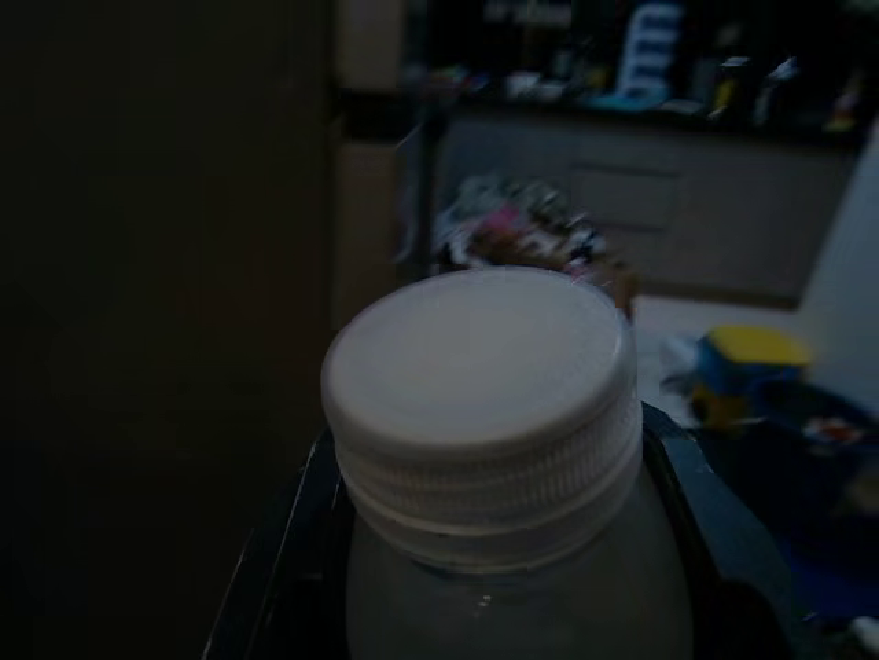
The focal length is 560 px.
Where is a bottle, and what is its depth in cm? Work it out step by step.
Pixel: (514, 539)
Endpoints: (347, 488), (640, 458)
Size in the image = √((640 − 347)² + (488 − 458)²) = 295 px
Actual size ≈ 3.5 cm
Depth = focal length × actual size / size in the image = 560 × 3.5 / 295 = 6.6 cm
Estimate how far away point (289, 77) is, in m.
0.443
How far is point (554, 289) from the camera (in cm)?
7.8
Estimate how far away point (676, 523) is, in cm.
6.7
